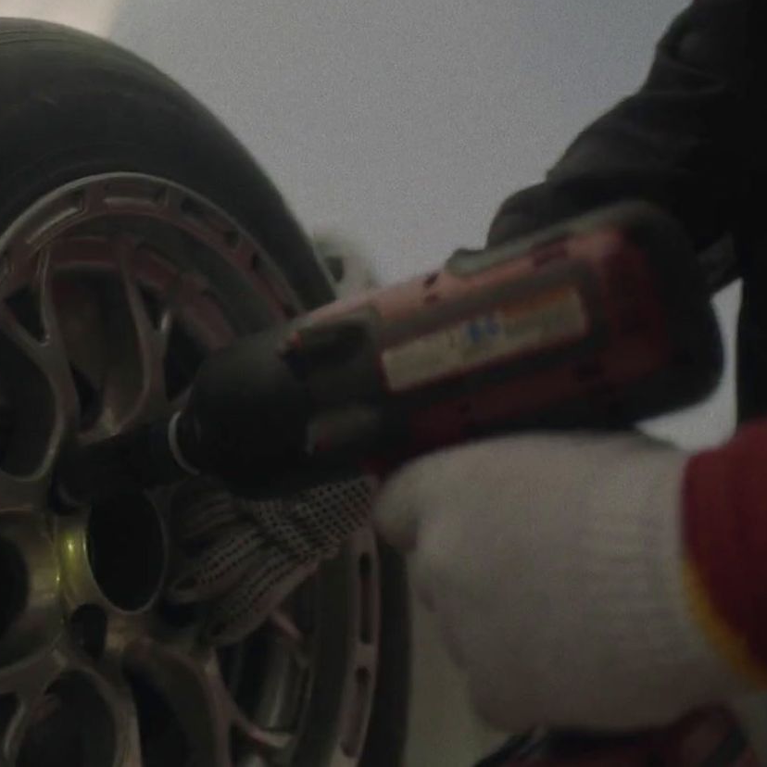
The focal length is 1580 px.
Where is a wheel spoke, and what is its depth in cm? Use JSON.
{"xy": [144, 330], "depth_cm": 80.5}
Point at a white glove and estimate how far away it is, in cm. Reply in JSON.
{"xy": [560, 579], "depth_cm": 59.1}
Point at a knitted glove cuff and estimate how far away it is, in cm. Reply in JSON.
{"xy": [649, 584], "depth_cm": 56.8}
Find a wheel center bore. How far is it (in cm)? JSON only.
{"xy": [126, 551], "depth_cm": 82.2}
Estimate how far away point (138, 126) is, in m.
0.796
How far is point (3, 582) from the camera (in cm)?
75.4
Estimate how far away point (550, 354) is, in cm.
65.6
